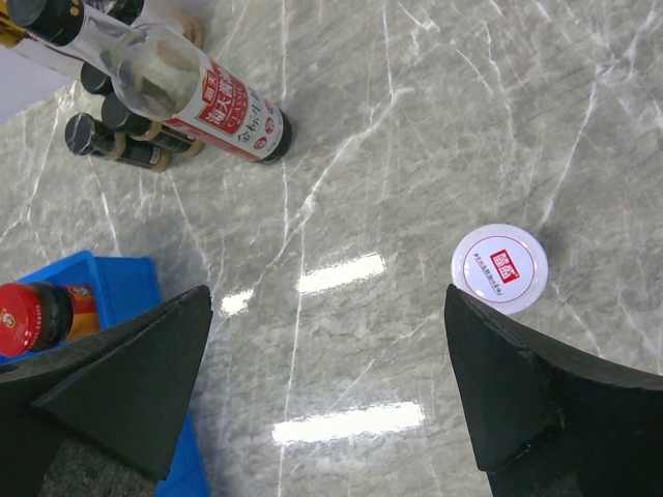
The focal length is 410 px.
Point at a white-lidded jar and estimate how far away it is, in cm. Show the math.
Location: (500, 261)
Edge pixels: (461, 241), (544, 289)
Span in the image = √((544 - 461)² + (289 - 241)²) = 96 px
Real span ≈ 6.0 cm
Distance from the camera = focal length × real span / span in the image = 410 × 6.0 / 96 = 25.6 cm
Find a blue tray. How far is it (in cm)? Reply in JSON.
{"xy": [122, 282], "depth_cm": 43.5}
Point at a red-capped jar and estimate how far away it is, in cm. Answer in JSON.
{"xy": [42, 315], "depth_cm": 36.1}
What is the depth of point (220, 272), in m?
0.455
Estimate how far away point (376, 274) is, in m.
0.395
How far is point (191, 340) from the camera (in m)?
0.131
